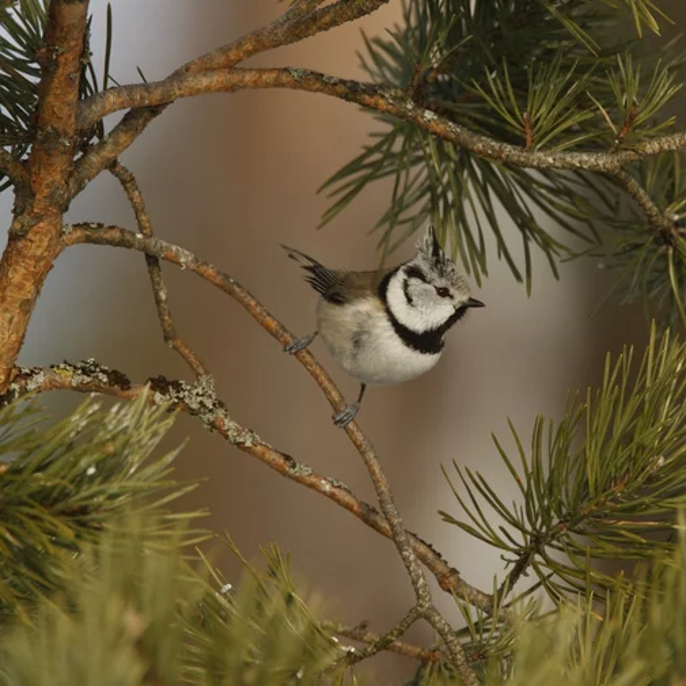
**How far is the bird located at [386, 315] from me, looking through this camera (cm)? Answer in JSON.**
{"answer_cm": 64.0}

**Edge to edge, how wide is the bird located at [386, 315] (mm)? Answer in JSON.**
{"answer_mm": 54}

